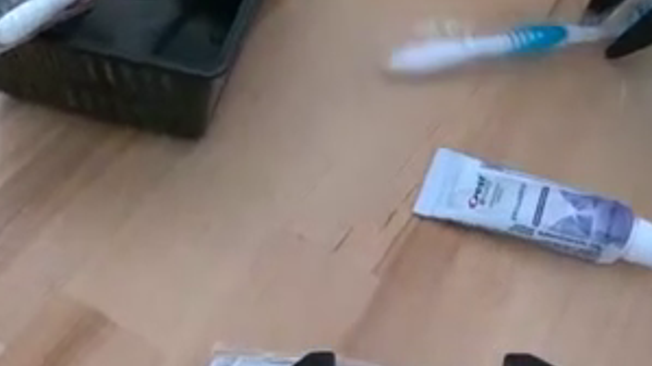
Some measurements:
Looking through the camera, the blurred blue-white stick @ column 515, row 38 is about 34.3 centimeters away.
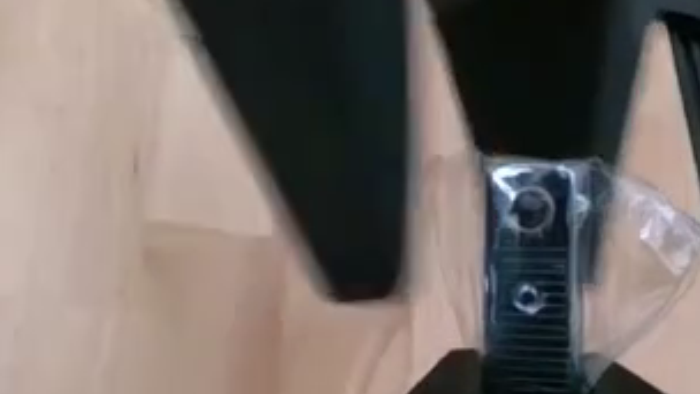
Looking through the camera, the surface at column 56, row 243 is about 24.3 centimeters away.
